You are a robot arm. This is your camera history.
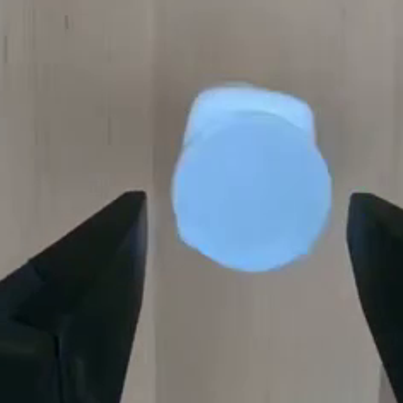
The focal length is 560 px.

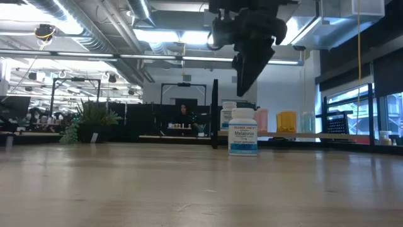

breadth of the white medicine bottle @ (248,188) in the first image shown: 3.8 centimeters
